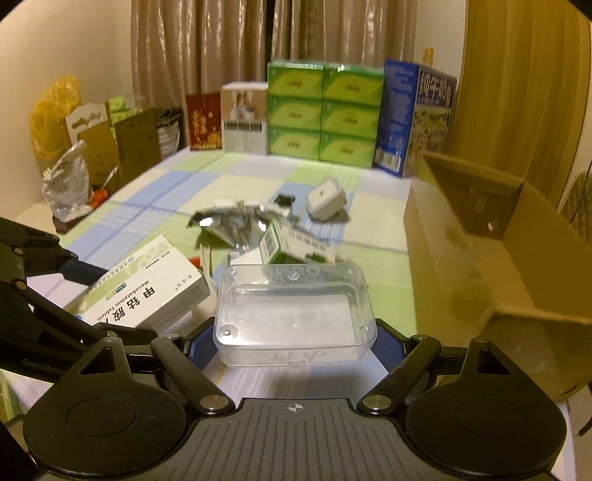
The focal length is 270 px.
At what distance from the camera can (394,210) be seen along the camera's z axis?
481 mm

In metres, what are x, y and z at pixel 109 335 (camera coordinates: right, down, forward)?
(-0.104, 0.045, 0.126)

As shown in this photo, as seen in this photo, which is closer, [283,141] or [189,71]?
[283,141]

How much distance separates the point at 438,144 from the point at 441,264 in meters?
0.571

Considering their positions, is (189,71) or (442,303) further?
(189,71)

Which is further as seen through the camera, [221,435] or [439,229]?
[439,229]

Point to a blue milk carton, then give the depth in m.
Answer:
(411, 115), 0.509 m

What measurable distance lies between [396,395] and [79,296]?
0.231 metres

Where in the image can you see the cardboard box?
(481, 259)

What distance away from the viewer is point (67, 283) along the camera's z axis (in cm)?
29.4

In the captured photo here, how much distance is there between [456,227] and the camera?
195 mm

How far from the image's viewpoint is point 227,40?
1.224m

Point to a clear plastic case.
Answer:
(296, 311)

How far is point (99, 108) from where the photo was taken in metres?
1.129

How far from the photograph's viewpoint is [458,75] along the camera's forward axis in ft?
1.778

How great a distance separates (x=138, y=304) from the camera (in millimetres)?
170

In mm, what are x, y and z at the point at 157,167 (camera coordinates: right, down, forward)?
(-349, -225, 621)

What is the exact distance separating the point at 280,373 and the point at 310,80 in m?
0.580

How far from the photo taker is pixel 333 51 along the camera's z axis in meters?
1.186

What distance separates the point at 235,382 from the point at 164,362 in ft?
0.559
